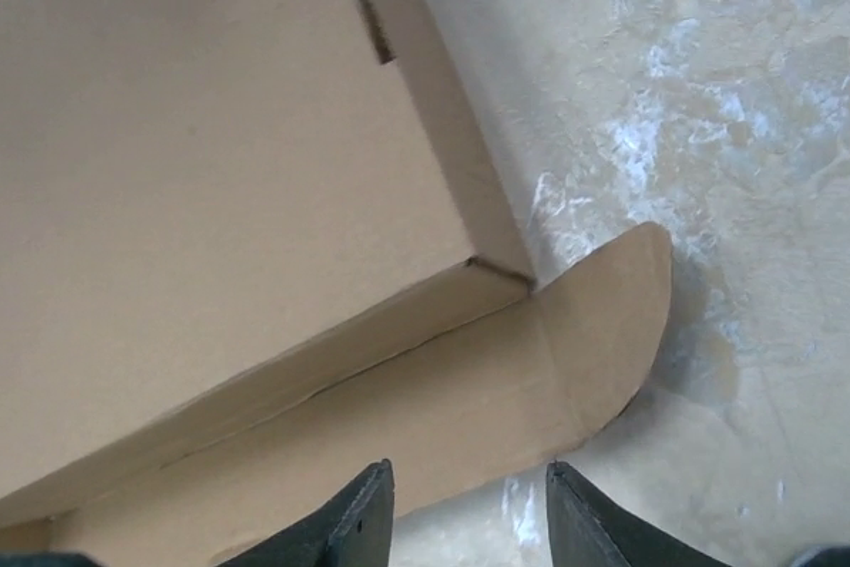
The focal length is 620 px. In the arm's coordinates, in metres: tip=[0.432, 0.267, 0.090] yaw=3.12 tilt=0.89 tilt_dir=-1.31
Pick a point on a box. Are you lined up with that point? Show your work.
Box: pixel (188, 217)
Where the gripper would land if lowered vertically: (532, 433)
Offset right in the picture: about -0.097 m
Offset up in the picture: about 0.069 m
Picture right, in the arm's axes = (cos(yaw), sin(yaw)) = (cos(3.12), sin(3.12)) = (-1.000, 0.022)
Picture up, in the arm's axes = (-sin(yaw), cos(yaw)) = (-0.022, -1.000)
Move = offset right * picture right + offset up * picture up = -0.097 * (-1.000, 0.022) + 0.069 * (-0.022, -1.000) = (0.095, -0.071) m
New position = tip + move = (0.432, 0.267) + (0.095, -0.071) = (0.527, 0.196) m
Distance to move = sqrt(0.095^2 + (-0.071)^2) = 0.119 m
Lined up (within 0.02 m)? 0.119 >= 0.02, so no
